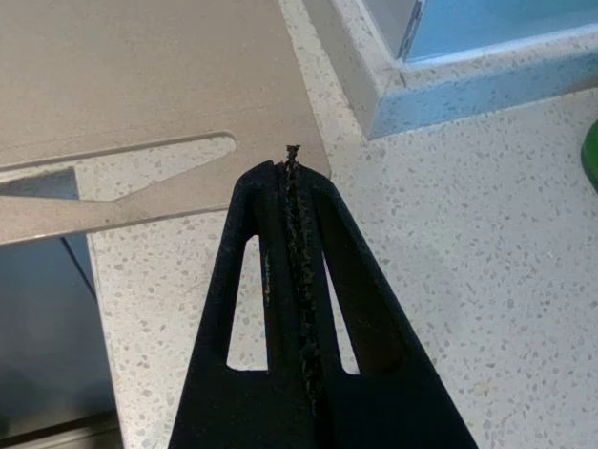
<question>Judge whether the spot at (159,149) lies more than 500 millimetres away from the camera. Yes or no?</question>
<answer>no</answer>
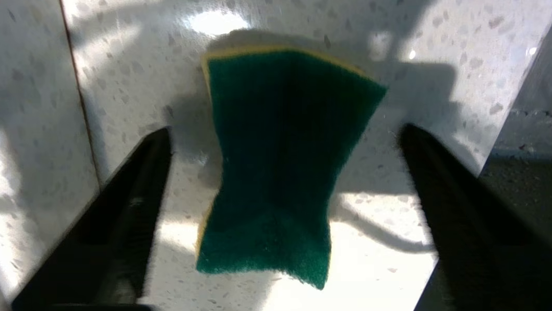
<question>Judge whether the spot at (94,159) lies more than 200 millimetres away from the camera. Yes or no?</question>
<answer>no</answer>
